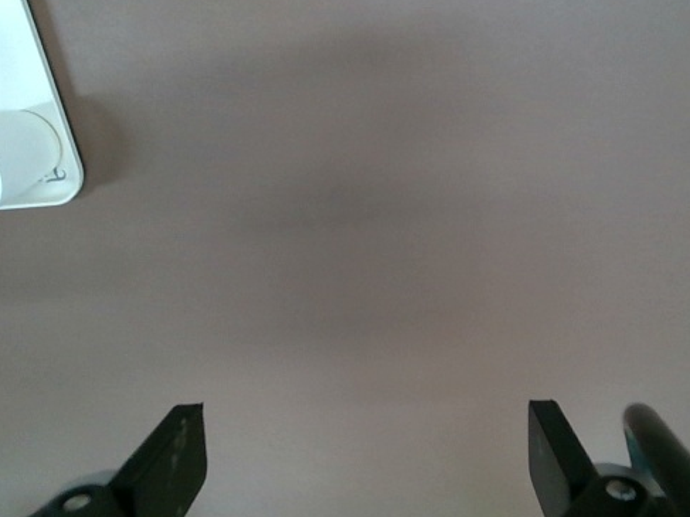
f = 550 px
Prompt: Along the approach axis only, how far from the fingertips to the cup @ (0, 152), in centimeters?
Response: 24.6cm.

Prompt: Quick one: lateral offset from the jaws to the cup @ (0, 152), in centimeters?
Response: Left 28.1cm.

